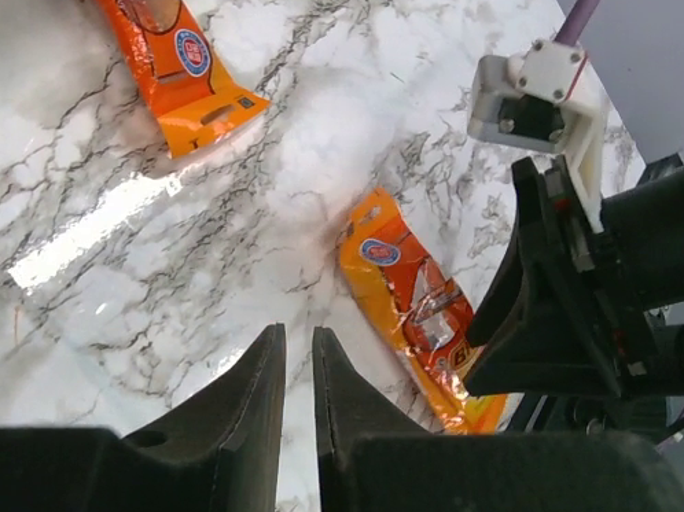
Q1. How much space is there between your fingertips and the narrow glossy orange razor pack at (418, 306)?
A1. approximately 191 mm

